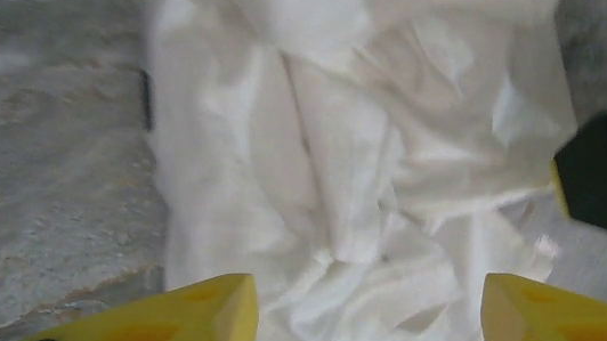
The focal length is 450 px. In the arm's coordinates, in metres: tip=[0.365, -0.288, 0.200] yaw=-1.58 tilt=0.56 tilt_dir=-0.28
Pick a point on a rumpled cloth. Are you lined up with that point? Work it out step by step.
Rumpled cloth: at (357, 119)
Spot straight below the gripper: (330, 231)
Gap right in the image ~ 0.015 m
Gap up in the image ~ 0.052 m
Image right, in the arm's axes = (cos(yaw), sin(yaw)) = (cos(-1.58), sin(-1.58)) = (-0.009, -1.000)
Image up, in the arm's axes = (-sin(yaw), cos(yaw)) = (1.000, -0.009)
Move = gap right * image right + gap up * image up = 0.015 * (-0.009, -1.000) + 0.052 * (1.000, -0.009) = (0.052, -0.015) m
Target = tip + move = (0.365, -0.288) + (0.052, -0.015) = (0.417, -0.303) m
Length of the move = sqrt(0.052**2 + (-0.015)**2) = 0.054 m
Lined up (within 0.02 m)? 0.054 >= 0.02, so no
